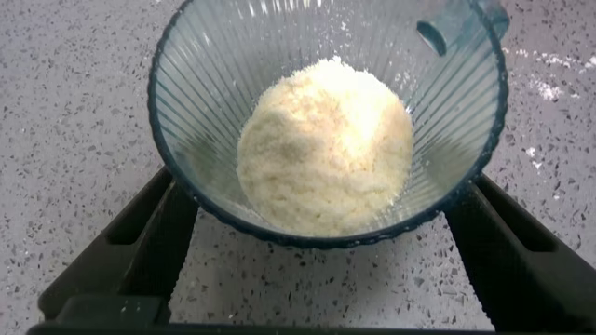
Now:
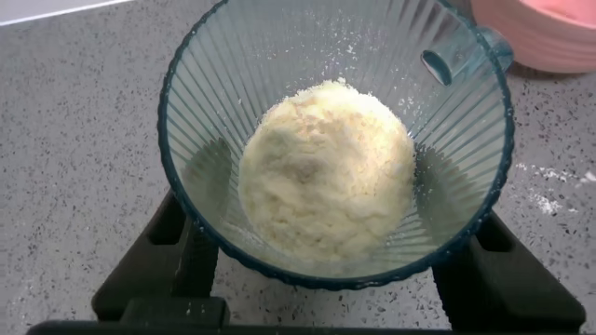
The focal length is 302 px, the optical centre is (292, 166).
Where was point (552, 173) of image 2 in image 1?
[555, 60]
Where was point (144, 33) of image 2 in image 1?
out of view
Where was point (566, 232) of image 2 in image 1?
[567, 118]
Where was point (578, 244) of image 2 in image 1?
[579, 130]
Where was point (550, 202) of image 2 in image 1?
[551, 89]
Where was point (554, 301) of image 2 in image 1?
on the gripper
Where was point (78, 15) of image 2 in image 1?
out of view
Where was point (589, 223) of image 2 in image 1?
[591, 109]
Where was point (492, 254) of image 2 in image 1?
on the gripper
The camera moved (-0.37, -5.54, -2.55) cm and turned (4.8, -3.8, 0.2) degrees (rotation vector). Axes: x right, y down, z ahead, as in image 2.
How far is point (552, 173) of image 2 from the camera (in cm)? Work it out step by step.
Match in image 1: (555, 60)
Lens distortion: small
Corrected for the turn = (555, 60) rotated by (-4.8, 3.8, -0.2) degrees = (584, 81)
Disparity in y = 81 - 173 = -92 px
Pixels from centre = 81 - 166 = -85 px
Depth = (focal length * move down - pixels from centre * move ahead) / disparity = (302 * (-5.54) - (-85) * (-2.55)) / (-92) = (-1673.08 - 216.75) / (-92) = -1889.83 / (-92) = 20.5 cm
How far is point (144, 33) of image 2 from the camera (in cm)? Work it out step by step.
Match in image 1: out of view, so can't triangulate
Depth: about 31.6 cm
